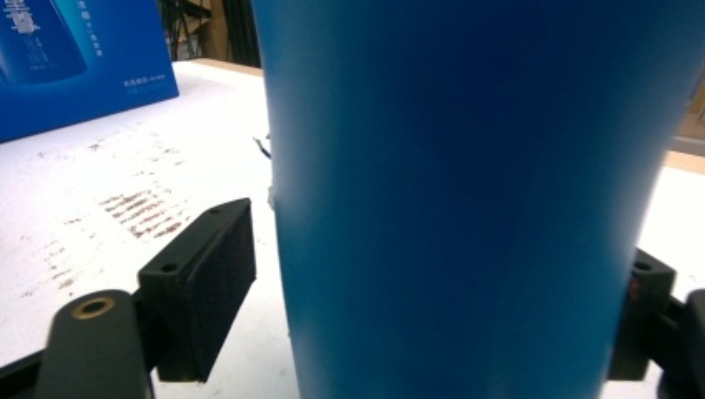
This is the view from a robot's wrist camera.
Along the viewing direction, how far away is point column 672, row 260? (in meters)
Roughly 0.180 meters
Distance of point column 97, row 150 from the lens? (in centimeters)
Roughly 31.9 centimeters
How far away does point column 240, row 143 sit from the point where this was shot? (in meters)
Roughly 0.321 meters
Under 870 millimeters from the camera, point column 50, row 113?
Yep
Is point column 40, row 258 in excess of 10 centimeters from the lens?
Yep
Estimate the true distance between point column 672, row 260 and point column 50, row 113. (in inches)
Roughly 20.0 inches
